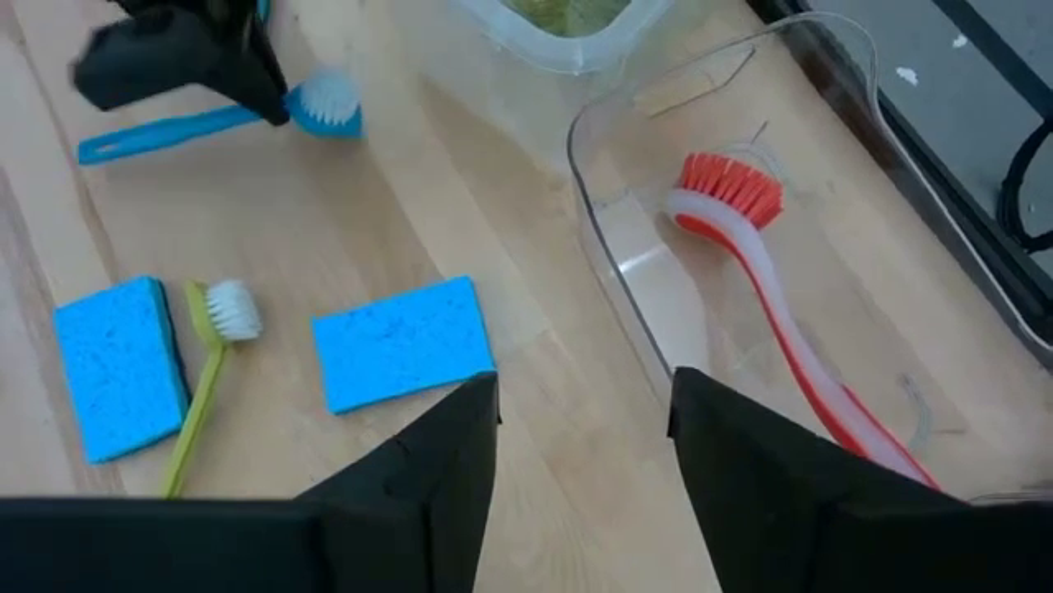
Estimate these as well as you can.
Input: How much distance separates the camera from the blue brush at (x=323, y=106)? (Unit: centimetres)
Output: Maybe 34 cm.
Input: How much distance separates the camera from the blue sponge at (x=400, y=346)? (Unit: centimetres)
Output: Maybe 33 cm.
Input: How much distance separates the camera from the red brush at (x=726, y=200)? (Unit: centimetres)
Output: Maybe 31 cm.
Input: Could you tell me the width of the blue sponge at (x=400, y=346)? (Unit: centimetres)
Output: Something like 6 cm.
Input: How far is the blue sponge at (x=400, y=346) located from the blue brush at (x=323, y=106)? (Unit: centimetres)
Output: ~16 cm
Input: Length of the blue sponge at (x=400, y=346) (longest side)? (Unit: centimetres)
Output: About 10 cm, I think.
